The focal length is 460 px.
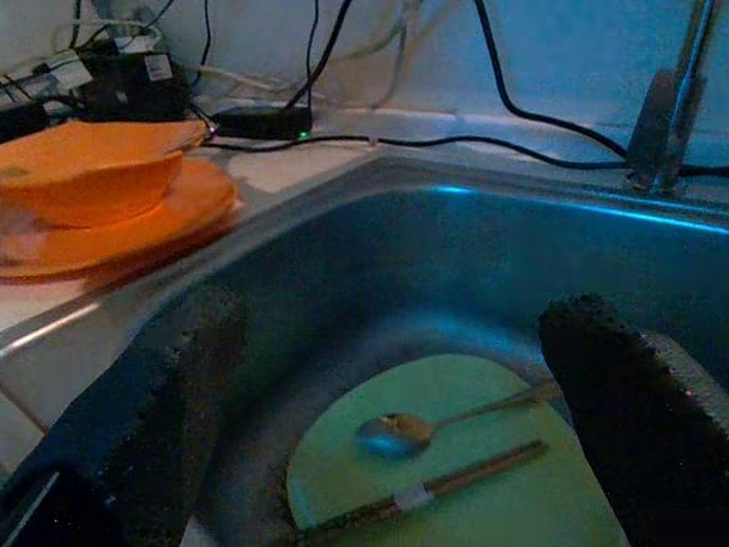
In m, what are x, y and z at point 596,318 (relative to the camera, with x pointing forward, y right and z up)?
(0.083, 0.043, -0.009)

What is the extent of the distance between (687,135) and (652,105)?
41 millimetres

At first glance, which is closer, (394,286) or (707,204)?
(707,204)

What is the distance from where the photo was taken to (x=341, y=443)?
1.166ft

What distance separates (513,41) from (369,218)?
0.213m

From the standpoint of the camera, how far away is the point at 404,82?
51.7 centimetres

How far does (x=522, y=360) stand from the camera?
42.4 centimetres

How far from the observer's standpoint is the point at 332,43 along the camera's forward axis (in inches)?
18.20

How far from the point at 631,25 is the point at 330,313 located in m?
0.349

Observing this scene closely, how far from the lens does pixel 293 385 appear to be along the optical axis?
1.292 feet

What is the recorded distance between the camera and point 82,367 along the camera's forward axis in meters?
0.233

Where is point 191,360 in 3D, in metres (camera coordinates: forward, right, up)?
(0.075, -0.028, -0.015)

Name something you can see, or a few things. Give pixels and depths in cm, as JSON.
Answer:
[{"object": "orange plate", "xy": [172, 217], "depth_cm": 38.1}, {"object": "spoon", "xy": [399, 432], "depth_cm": 35.4}]

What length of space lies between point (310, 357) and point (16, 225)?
10.54 inches

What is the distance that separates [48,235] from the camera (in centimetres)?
36.5

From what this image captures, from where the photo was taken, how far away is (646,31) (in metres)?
0.366

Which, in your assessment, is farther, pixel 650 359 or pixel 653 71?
pixel 653 71

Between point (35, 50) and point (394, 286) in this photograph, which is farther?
point (35, 50)
